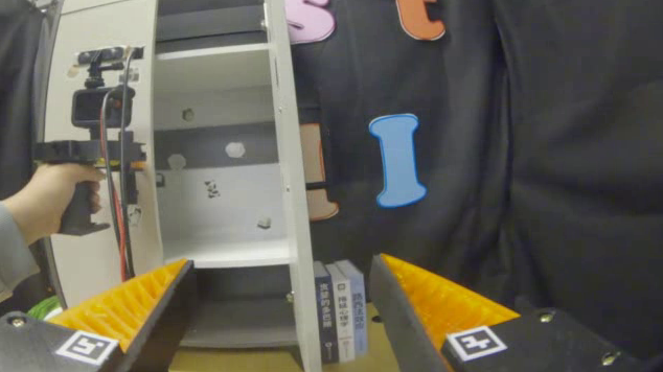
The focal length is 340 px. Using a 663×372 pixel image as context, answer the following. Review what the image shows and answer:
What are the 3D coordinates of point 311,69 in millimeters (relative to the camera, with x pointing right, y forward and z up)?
(-58, 977, 407)

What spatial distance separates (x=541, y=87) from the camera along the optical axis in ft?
2.974

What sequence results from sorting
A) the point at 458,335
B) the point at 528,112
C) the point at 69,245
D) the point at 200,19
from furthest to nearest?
1. the point at 528,112
2. the point at 200,19
3. the point at 69,245
4. the point at 458,335

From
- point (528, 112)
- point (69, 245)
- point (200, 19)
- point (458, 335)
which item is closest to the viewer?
point (458, 335)

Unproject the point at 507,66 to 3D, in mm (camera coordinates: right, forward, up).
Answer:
(661, 1031, 448)

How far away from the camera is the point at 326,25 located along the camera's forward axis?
97.1cm

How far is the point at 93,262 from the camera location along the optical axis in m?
0.503

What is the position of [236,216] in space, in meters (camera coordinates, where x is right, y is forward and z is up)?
(-0.257, 0.901, -0.103)

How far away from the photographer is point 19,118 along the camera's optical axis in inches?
27.83

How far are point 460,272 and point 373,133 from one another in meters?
0.652

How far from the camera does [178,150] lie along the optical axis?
0.848 metres

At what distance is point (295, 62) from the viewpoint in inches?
37.87

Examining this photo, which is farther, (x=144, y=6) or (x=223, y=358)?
(x=223, y=358)

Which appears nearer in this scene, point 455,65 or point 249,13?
point 249,13

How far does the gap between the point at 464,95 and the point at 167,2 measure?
96.1 cm

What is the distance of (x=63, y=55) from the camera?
451mm

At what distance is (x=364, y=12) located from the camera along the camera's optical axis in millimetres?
997

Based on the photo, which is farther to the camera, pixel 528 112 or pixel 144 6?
pixel 528 112

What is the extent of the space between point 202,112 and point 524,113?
1043 millimetres

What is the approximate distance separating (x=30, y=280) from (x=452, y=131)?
1.539 metres

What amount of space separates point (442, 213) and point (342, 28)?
0.765m

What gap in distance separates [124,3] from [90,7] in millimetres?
88

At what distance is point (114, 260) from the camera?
518 millimetres
